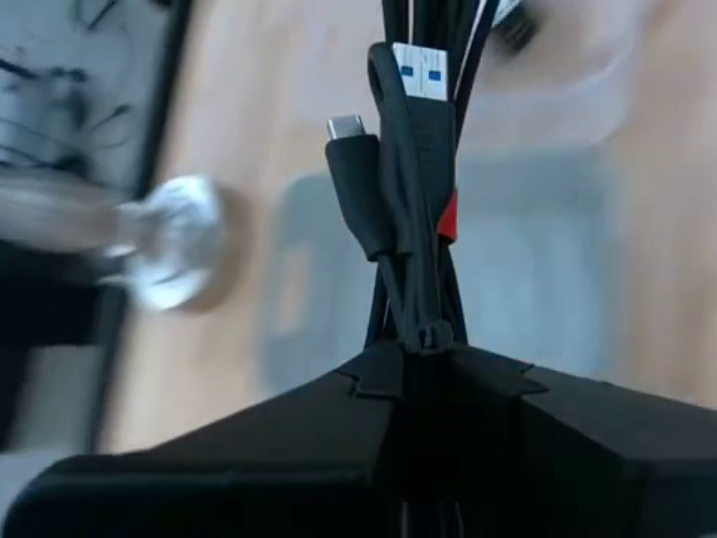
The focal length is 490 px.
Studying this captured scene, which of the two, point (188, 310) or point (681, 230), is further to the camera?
point (188, 310)

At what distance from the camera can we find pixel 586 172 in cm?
28.6

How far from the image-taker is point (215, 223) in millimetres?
420

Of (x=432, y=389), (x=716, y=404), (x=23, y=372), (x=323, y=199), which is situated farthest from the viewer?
(x=23, y=372)

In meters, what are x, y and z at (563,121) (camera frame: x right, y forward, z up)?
(0.128, 0.298, 0.091)

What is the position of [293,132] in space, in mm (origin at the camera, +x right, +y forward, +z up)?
(-57, 430, 121)

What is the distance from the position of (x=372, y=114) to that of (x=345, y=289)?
140 mm

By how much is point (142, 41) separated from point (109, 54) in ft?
0.97

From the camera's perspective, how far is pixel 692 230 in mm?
250

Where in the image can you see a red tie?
(448, 220)

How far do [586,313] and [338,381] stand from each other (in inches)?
9.41

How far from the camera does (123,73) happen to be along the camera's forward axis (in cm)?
241.1

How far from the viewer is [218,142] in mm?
487

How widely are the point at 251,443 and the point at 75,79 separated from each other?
326.6 cm

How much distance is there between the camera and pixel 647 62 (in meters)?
0.28

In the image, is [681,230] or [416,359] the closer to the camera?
[416,359]

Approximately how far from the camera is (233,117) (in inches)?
18.89

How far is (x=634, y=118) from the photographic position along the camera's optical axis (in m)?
0.28
